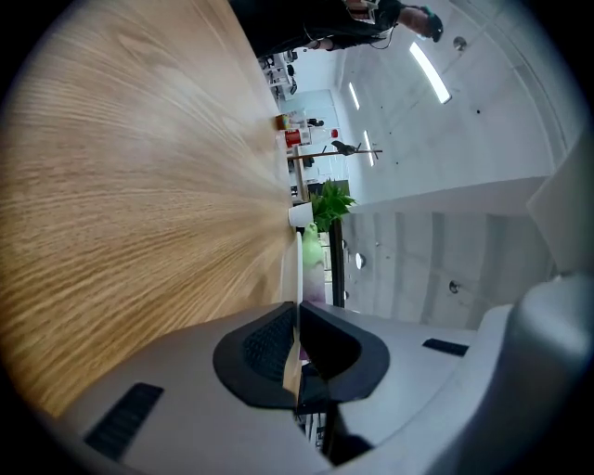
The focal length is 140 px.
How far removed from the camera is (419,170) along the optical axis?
2.472 metres

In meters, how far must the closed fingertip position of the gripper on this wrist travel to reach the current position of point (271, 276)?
0.182

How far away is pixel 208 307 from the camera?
0.102 m

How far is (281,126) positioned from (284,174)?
0.198 meters

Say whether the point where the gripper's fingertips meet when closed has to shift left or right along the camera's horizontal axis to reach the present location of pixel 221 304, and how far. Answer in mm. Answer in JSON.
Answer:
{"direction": "left", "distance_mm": 82}

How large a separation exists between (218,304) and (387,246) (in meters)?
5.090

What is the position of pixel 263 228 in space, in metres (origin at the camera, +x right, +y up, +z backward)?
(-0.064, 0.013, -0.262)

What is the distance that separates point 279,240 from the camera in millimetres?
378

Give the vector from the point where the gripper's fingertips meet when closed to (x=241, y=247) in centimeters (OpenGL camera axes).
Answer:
(-8.0, 3.7, -6.8)

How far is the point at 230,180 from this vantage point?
16.0 centimetres

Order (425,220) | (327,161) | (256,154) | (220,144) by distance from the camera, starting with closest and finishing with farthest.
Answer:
(220,144)
(256,154)
(425,220)
(327,161)

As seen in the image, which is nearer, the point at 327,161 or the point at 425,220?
the point at 425,220

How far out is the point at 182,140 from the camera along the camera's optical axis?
0.267 feet

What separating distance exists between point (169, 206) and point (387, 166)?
16.922 feet

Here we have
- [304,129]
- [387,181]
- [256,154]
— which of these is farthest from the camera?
[387,181]

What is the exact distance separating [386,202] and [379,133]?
11.142ft

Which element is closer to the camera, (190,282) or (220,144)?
(190,282)

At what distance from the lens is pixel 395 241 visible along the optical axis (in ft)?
12.171

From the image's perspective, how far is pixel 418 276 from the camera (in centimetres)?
279.8

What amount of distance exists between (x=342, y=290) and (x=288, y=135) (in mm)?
899

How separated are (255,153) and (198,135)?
165 mm

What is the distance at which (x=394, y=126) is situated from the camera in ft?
9.165

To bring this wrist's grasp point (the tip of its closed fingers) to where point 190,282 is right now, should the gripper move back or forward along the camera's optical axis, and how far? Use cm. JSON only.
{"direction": "back", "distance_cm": 2.0}

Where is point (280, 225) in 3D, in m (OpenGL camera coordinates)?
(-0.046, 0.027, -0.408)

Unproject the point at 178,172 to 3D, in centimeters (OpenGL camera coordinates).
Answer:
(-8.9, 4.8, -8.2)

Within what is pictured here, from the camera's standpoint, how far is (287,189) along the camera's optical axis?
1.876 ft

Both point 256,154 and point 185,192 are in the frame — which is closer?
point 185,192
